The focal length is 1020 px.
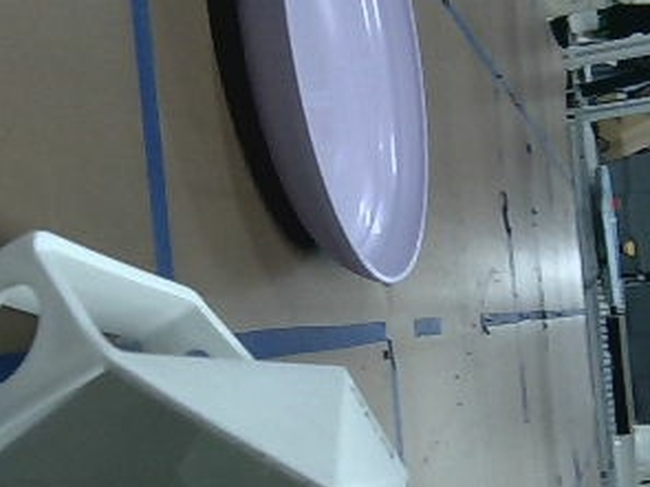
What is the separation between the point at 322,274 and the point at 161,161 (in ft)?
0.458

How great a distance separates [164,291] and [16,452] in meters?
0.067

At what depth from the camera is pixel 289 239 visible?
0.383 m

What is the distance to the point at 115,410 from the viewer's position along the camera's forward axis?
171 mm

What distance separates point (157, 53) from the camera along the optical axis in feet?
0.969

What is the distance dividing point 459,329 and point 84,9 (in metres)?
0.465

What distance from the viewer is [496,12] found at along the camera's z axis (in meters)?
1.059

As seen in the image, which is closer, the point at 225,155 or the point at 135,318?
the point at 135,318

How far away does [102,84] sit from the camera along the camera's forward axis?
264 mm

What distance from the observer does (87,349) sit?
0.172 m

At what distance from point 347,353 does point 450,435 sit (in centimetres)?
21.3

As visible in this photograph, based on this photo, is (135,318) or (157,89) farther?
(157,89)

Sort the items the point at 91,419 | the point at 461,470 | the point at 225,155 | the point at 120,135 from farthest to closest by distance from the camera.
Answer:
the point at 461,470 > the point at 225,155 > the point at 120,135 > the point at 91,419

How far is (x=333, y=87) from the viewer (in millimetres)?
445

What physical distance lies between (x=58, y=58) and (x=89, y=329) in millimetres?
92

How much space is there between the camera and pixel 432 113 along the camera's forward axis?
67.8 centimetres

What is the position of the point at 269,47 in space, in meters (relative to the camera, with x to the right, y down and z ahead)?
(-0.018, -0.062, 0.330)

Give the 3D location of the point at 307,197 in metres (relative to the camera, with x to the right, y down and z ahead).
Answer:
(-0.006, -0.016, 0.352)

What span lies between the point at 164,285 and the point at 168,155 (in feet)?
0.226

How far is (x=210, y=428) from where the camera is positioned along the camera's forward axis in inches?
6.50

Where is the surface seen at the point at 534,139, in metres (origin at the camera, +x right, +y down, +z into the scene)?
(0.258, -0.127, 1.272)

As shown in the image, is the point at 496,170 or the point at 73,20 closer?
the point at 73,20

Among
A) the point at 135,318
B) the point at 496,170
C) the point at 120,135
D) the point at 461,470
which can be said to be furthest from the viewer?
the point at 496,170
